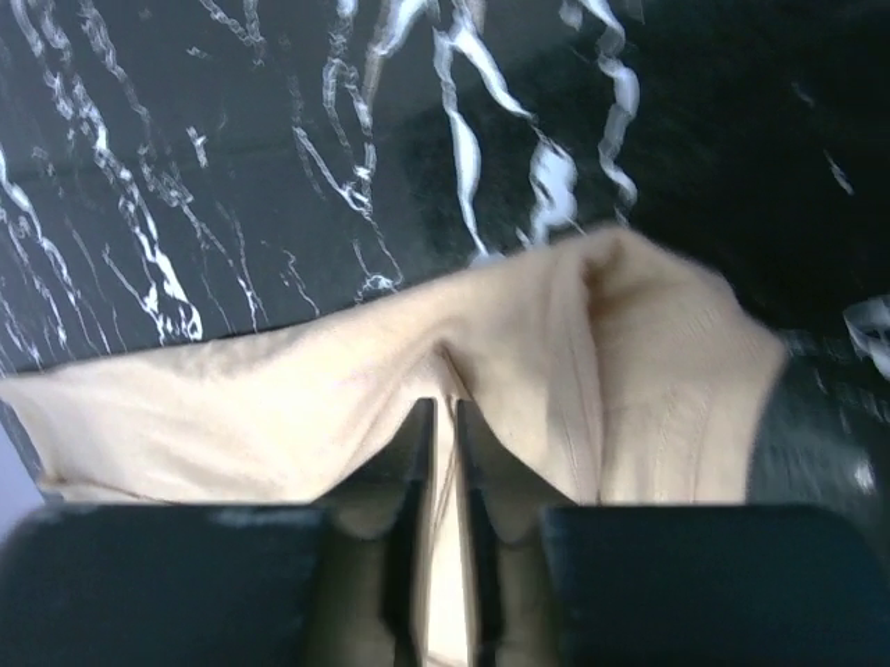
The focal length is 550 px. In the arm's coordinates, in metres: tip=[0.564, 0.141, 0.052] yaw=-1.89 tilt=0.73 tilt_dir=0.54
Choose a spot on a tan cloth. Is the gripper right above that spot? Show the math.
Tan cloth: at (613, 361)
Where the gripper would land: (498, 368)
Offset right in the picture ≈ 0.035 m
Offset up in the picture ≈ 0.012 m
Picture right, in the arm's axes = (cos(yaw), sin(yaw)) = (cos(-1.89), sin(-1.89)) = (-0.314, -0.949)
Picture up, in the arm's axes = (-sin(yaw), cos(yaw)) = (0.949, -0.314)
Move = offset right × picture right + offset up × picture up = 0.035 × (-0.314, -0.949) + 0.012 × (0.949, -0.314) = (0.000, -0.037) m
Goal = tip + move = (0.564, 0.141) + (0.000, -0.037) = (0.564, 0.104) m
Distance to move = √(0.000² + (-0.037)²) = 0.037 m
Lined up (within 0.02 m)? 0.037 ≥ 0.02, so no
